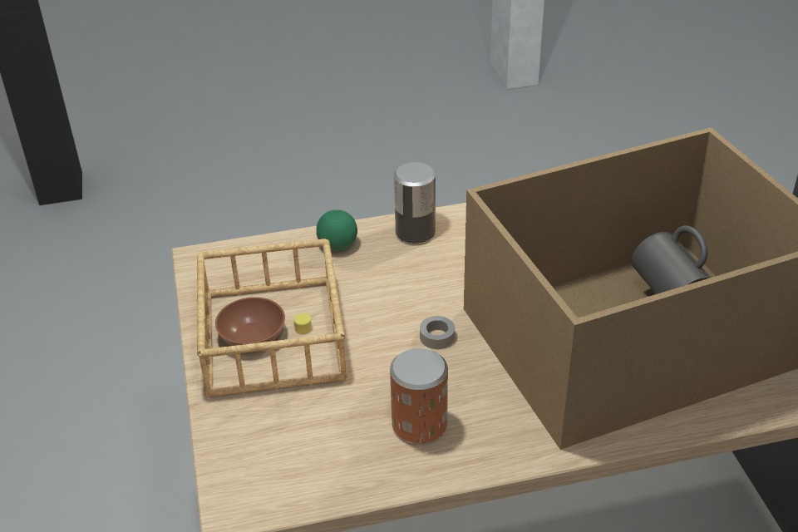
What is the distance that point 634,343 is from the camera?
4.208ft

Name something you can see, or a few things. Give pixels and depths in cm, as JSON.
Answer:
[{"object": "mug", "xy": [669, 260], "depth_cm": 148.4}, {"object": "bowl", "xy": [250, 321], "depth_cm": 155.4}]

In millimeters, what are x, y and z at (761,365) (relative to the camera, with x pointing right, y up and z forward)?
(496, -136, 1421)

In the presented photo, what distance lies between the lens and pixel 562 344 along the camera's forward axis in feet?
4.148

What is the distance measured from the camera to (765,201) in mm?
1453

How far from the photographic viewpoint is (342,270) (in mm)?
1650

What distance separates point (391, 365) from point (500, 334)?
0.197m

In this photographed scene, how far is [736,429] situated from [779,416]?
0.065 metres

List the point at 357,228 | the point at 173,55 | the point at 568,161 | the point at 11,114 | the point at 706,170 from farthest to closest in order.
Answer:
the point at 173,55, the point at 11,114, the point at 568,161, the point at 357,228, the point at 706,170

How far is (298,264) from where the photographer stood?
158.9 cm

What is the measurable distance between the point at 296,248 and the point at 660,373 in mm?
565

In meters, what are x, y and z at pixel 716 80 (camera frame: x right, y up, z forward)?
(1.132, 0.663, 3.712)

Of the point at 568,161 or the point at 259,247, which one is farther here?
the point at 568,161

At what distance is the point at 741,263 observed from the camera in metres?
1.544

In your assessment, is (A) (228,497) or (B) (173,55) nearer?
(A) (228,497)

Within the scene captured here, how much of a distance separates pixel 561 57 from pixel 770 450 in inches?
79.92

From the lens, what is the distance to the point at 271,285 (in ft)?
5.272

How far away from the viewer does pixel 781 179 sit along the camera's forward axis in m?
3.230
